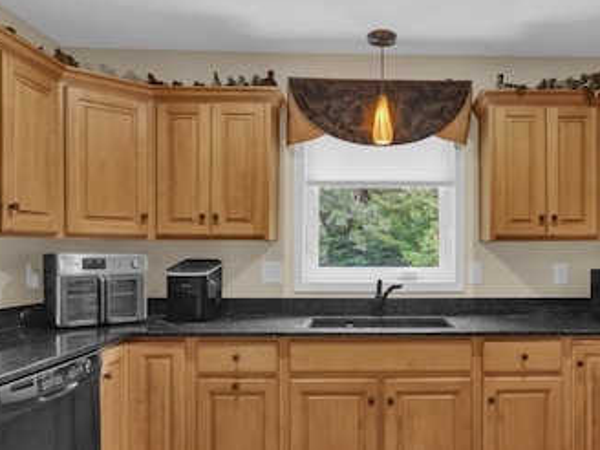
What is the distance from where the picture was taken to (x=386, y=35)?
3.08 meters

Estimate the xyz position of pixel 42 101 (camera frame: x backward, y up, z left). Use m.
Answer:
(-2.87, 0.55, 1.14)

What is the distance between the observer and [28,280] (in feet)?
10.4

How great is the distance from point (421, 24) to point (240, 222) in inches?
55.3

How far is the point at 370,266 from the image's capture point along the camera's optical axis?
3480 mm

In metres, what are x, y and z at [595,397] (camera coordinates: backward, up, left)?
(-2.58, -0.83, -1.43)

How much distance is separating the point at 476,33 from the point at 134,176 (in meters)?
1.96

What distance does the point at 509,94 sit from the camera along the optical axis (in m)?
3.04

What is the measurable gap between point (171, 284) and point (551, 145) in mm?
2139

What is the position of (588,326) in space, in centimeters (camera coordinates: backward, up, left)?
(-273, -51, -145)

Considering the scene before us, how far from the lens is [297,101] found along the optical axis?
3369 millimetres

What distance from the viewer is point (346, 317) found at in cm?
331

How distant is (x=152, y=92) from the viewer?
3224 millimetres

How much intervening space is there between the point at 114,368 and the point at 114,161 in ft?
3.40

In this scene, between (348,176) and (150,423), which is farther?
(348,176)

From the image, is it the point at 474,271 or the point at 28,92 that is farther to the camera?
the point at 474,271

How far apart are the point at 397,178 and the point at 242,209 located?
3.16 feet

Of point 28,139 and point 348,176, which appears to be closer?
point 28,139

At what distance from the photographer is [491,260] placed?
334 centimetres

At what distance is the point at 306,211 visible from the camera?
3492 millimetres

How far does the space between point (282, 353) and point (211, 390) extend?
0.38m
